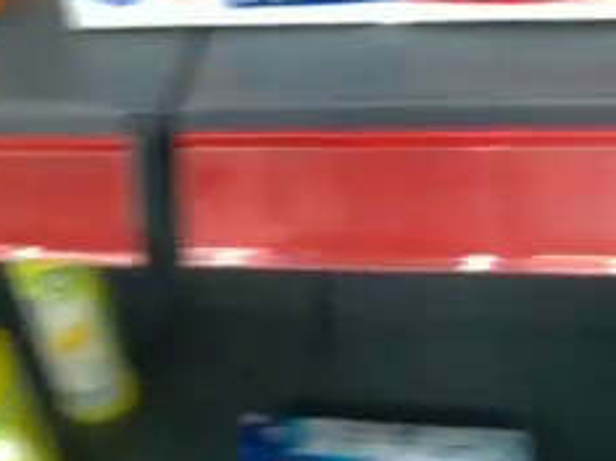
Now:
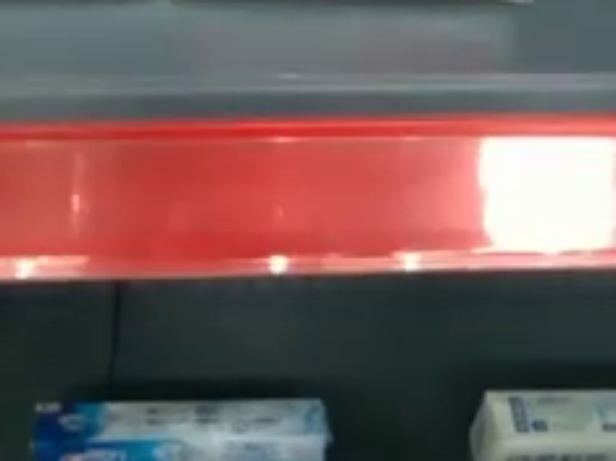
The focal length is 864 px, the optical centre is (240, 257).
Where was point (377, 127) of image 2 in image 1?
[592, 137]
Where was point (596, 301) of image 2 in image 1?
out of view
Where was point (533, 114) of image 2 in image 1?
out of view
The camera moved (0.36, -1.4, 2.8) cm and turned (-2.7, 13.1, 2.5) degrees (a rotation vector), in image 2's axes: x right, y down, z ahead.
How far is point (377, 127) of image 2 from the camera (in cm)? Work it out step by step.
Same point in image 1: (592, 137)
Lens distortion: small
With the camera's turn undone = (592, 137) rotated by (2.7, -13.1, -2.5) degrees = (374, 94)
Shift in y = 94 - 127 = -33 px
Pixels from centre = 94 - 257 = -163 px
Depth = (focal length * move down - pixels from centre * move ahead) / shift = (864 * (-1.4) - (-163) * 2.8) / (-33) = (-1209.6 - (-456.4)) / (-33) = -753.2 / (-33) = 22.8 cm
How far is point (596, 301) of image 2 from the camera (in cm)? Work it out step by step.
Same point in image 1: out of view, so can't triangulate
Depth ≈ 74.6 cm
